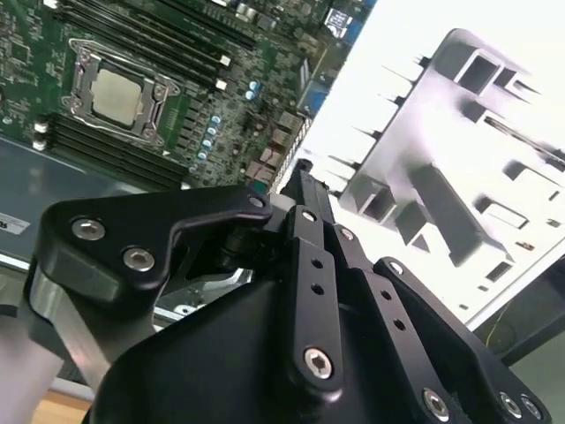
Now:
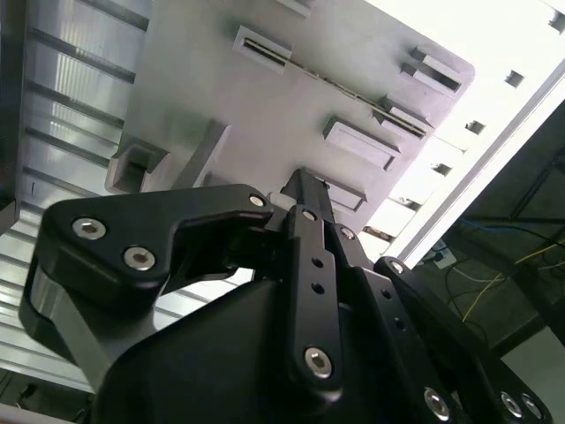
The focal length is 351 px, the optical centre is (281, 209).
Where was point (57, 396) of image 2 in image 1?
hidden
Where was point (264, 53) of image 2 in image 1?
[496, 127]
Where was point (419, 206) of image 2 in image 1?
[560, 226]
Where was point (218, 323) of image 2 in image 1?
on the gripper
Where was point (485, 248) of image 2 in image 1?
hidden
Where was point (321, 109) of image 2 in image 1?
[512, 160]
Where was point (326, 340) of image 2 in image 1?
on the gripper
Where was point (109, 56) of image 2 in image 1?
[367, 121]
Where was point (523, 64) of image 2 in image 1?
out of view
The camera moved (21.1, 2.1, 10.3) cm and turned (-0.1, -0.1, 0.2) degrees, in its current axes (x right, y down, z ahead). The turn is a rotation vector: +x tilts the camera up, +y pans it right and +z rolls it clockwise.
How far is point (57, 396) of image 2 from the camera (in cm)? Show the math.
In image 1: hidden, so can't triangulate
Depth ≈ 201.5 cm
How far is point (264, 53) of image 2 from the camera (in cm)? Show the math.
In image 1: (496, 127)
Lens distortion: small
Corrected for the turn = (496, 127) rotated by (0.1, 0.1, -0.2) degrees = (497, 126)
Parallax in x = 497 − 264 = 233 px
Pixels from centre = 497 − 281 = 216 px
Depth = (focal length × move right − pixels from centre × move ahead) ÷ parallax = (351 × 21.1 − 216 × 10.3) ÷ 233 = (7406.1 − 2224.8) ÷ 233 = 5181.3 ÷ 233 = 22.2 cm
